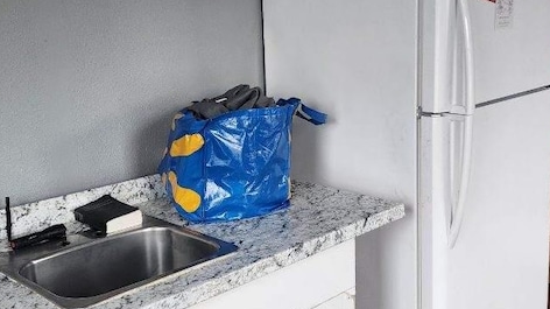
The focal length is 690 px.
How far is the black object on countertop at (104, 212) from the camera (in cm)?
187.4
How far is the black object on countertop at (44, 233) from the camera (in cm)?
177.8
